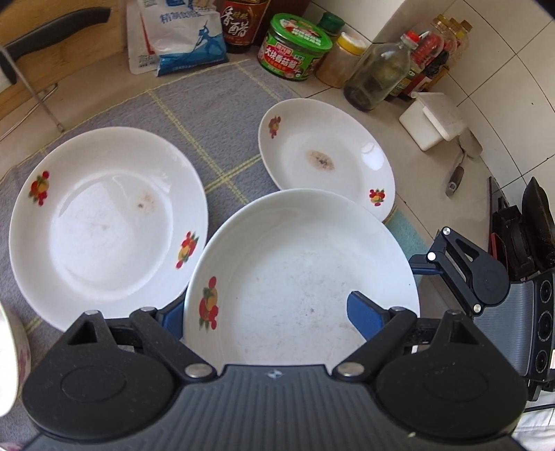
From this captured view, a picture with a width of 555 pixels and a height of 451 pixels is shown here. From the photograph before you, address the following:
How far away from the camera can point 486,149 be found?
0.628 meters

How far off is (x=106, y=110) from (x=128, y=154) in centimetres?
9.6

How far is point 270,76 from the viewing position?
1.159 ft

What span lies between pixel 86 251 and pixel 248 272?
5.90 inches

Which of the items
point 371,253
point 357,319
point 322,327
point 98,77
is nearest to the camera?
point 357,319

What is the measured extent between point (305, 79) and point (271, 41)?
9.4 centimetres

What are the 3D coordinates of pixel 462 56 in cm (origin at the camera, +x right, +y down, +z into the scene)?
(58.6, -55.0, 49.7)

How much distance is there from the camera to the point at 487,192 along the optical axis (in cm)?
56.3

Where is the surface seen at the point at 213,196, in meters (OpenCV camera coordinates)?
(-0.060, -0.036, 0.248)

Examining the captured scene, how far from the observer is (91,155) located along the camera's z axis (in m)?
0.193

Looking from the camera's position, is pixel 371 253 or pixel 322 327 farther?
pixel 371 253

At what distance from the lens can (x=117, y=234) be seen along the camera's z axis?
0.198 m

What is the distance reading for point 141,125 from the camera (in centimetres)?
24.5

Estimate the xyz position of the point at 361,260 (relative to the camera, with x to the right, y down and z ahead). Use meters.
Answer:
(0.068, 0.021, 0.192)

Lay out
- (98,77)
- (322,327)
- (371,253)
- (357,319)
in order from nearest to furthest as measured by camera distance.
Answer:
(357,319), (322,327), (371,253), (98,77)

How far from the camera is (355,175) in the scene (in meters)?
0.324

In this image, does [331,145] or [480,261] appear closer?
[480,261]

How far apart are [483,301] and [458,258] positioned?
0.046 meters

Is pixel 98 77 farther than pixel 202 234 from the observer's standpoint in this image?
Yes

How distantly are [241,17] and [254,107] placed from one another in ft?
0.529

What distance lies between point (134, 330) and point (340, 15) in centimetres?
53.6

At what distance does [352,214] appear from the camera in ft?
0.594

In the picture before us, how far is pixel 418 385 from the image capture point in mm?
48
